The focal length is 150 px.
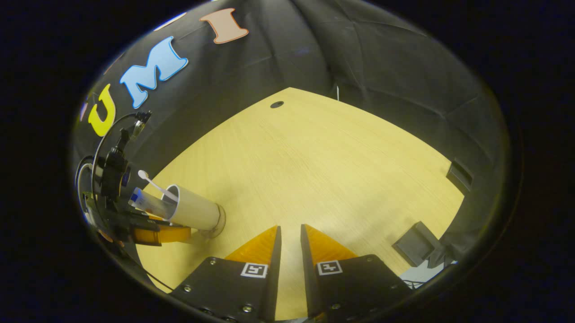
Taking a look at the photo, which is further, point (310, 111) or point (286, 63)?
point (286, 63)

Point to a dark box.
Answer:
[415,245]

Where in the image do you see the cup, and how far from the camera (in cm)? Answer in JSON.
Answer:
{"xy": [193, 211], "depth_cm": 18.8}

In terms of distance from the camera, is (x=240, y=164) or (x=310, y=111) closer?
(x=240, y=164)

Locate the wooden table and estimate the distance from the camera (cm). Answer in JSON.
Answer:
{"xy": [323, 170], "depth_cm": 26.2}

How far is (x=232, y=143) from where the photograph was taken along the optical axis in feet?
1.429

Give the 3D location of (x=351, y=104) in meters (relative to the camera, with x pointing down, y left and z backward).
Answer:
(-0.321, -0.298, -0.572)

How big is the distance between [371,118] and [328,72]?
1.646 feet

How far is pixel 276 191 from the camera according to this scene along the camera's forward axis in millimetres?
267

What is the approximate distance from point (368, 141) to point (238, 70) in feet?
1.936

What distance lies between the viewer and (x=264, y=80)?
1.800 feet

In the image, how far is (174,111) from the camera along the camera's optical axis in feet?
1.457

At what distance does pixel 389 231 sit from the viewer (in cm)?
15.0

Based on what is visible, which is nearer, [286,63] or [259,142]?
[259,142]

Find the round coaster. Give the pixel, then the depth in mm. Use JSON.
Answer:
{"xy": [220, 223], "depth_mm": 244}

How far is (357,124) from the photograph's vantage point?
0.313 meters

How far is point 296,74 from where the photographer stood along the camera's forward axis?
0.575 metres

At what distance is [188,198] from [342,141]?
32.0cm

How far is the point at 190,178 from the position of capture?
0.395 metres

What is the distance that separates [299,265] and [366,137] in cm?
30.4

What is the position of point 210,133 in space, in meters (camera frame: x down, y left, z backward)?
(-0.167, 0.355, -0.576)
